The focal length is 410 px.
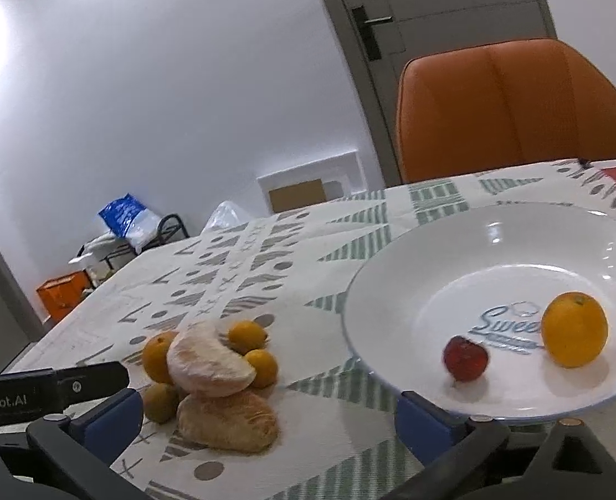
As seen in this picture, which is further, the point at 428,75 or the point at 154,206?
the point at 154,206

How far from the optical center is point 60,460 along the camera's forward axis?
0.06 m

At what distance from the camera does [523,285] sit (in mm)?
255

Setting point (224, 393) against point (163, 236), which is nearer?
point (224, 393)

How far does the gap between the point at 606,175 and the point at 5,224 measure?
3.06 metres

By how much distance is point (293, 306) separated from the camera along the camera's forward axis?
1.077 ft

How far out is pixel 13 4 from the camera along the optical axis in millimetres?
1592

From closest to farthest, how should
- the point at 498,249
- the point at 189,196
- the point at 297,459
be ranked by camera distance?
the point at 297,459, the point at 498,249, the point at 189,196

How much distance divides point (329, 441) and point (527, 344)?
0.411 ft

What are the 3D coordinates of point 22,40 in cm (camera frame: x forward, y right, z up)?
(168.8, -153.9, 124.7)

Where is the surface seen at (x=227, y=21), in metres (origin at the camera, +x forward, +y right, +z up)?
(1.557, -0.314, 0.988)

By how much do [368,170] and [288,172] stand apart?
343 millimetres

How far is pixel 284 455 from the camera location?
0.20 metres

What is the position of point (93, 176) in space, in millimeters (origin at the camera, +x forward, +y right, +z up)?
(2014, -1152, 428)

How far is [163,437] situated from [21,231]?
276.6cm

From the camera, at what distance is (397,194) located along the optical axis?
502 millimetres

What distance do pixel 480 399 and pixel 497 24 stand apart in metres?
1.66

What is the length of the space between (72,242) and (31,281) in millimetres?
595

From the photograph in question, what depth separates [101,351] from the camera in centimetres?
35.9

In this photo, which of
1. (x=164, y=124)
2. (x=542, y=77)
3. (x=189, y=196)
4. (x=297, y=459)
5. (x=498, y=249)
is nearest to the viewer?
(x=297, y=459)

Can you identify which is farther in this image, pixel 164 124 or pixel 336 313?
pixel 164 124

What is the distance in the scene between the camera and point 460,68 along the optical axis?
0.68m

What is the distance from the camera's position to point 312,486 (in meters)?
0.17
